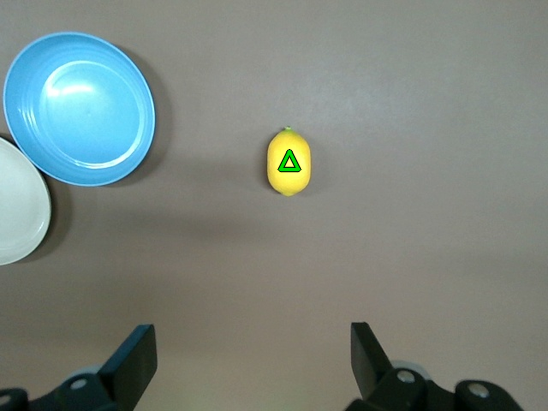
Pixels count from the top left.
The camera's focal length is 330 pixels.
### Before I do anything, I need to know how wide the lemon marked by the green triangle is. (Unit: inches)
2.3in

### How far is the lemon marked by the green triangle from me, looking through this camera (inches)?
16.5in

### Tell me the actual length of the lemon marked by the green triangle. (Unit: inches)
3.6in

